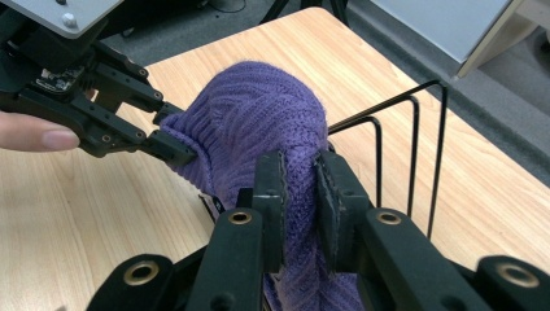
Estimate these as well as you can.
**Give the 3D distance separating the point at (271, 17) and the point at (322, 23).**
~96.8 centimeters

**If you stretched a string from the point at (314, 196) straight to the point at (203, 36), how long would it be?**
~144.6 centimeters

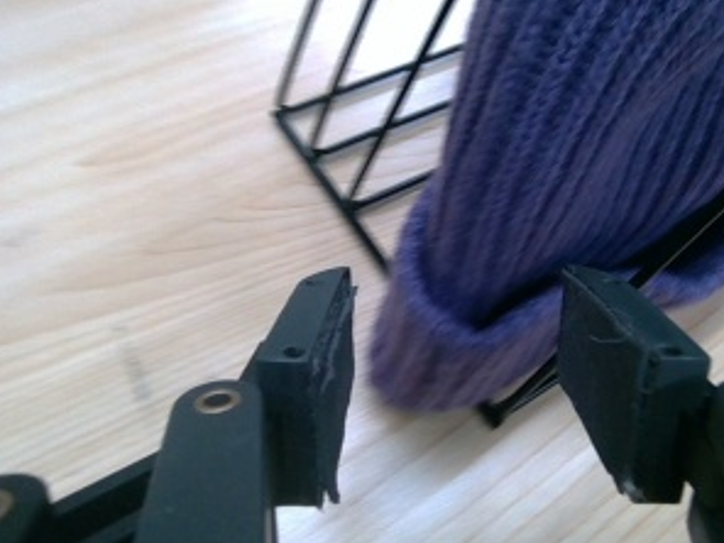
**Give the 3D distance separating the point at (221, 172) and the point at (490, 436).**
~14.6 centimeters

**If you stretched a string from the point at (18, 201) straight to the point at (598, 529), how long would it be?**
~23.5 centimeters

